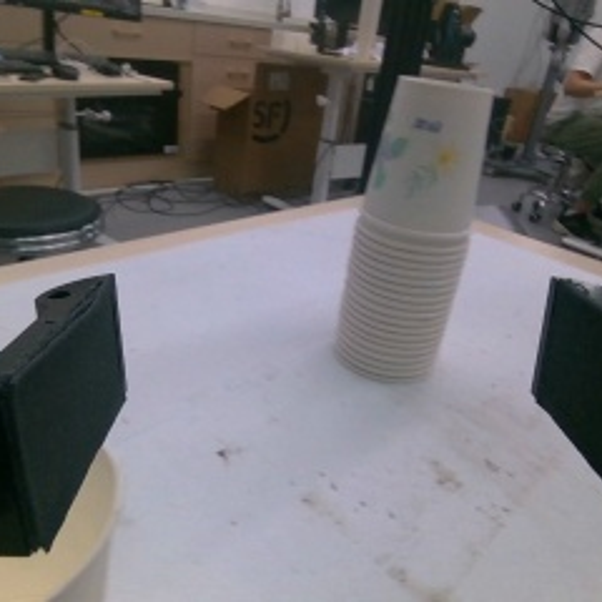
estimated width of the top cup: 2in.
